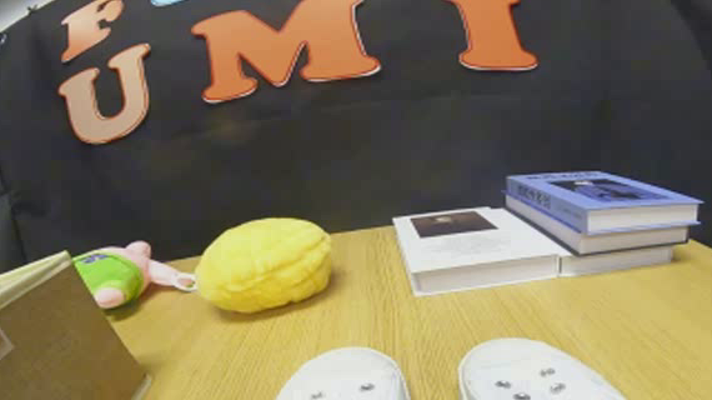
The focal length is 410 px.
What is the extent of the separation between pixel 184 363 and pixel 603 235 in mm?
443

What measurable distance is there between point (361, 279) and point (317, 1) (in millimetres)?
640

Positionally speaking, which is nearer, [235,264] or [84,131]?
[235,264]

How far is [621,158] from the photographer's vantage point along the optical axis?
2.498ft

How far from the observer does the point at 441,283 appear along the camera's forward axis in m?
0.40

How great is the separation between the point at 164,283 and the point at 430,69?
633 mm

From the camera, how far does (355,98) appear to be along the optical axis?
77.8cm

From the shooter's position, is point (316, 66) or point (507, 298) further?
point (316, 66)

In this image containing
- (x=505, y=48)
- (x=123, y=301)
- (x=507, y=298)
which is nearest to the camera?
(x=507, y=298)

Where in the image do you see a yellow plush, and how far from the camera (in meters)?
(264, 264), 0.394 meters

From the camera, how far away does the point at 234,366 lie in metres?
0.31

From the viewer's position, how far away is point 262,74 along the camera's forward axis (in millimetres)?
776

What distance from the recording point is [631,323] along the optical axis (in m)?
0.27

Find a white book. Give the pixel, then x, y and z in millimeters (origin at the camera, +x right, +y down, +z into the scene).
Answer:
(474, 248), at (132, 58, 442)

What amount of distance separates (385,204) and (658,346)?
633 millimetres

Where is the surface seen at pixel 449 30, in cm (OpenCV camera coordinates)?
(16.8, -39.6, 73.3)

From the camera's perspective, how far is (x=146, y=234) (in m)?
0.87

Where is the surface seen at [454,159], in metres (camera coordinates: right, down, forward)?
(0.190, -0.098, 0.796)

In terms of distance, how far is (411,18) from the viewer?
0.73 m
